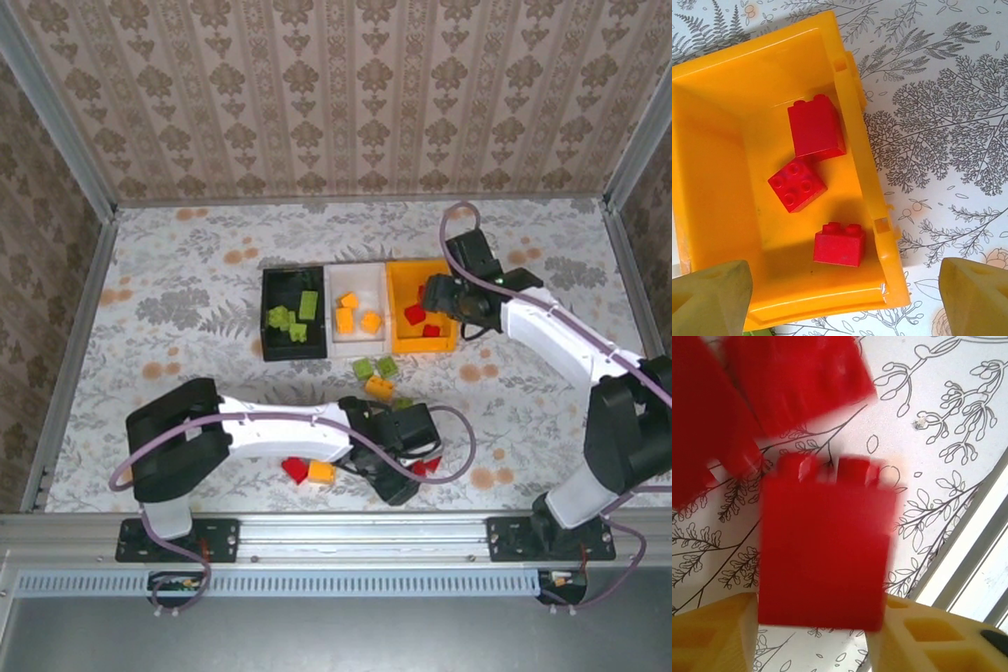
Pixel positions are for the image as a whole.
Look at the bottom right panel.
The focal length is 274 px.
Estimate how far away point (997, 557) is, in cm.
11.7
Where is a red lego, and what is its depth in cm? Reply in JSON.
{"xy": [825, 547], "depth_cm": 7.4}
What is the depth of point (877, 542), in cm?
7.4
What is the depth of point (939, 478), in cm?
10.4
